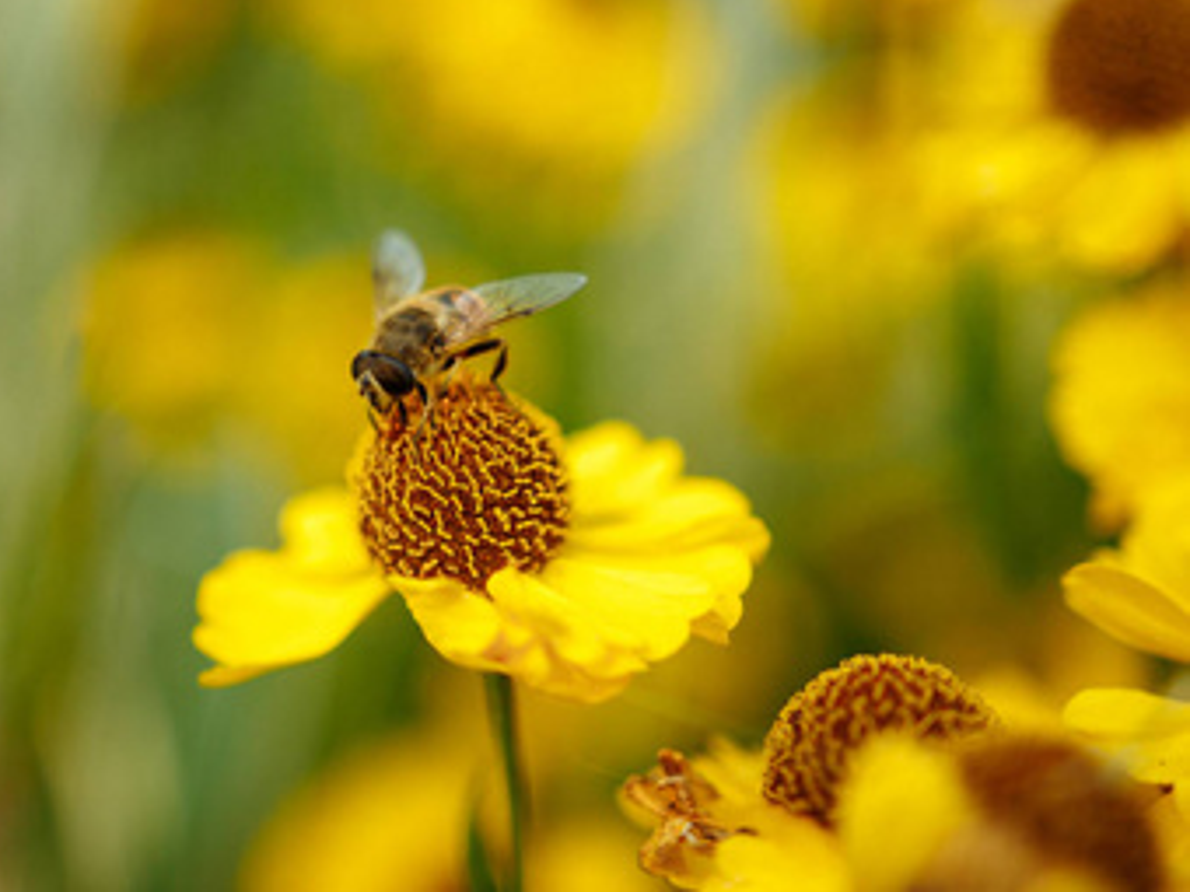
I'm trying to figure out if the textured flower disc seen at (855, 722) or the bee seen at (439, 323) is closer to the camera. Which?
The textured flower disc.
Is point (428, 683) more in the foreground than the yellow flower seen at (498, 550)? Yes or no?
No.
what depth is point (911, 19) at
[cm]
29.2 centimeters.
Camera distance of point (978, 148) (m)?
0.245 meters.
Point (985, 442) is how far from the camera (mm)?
243 millimeters.
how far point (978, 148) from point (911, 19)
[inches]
2.0 inches.
